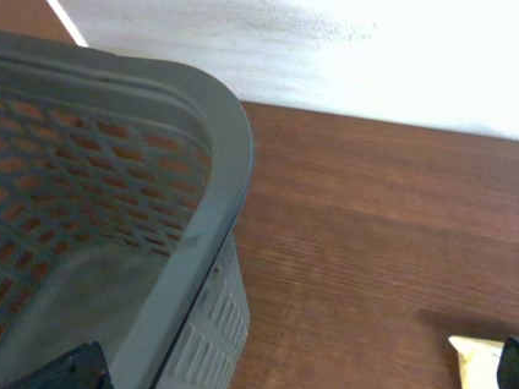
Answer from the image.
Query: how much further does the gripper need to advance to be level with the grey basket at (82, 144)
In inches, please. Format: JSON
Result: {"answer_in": 8.3}
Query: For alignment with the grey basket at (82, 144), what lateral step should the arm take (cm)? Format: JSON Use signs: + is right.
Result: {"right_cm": -16.1}
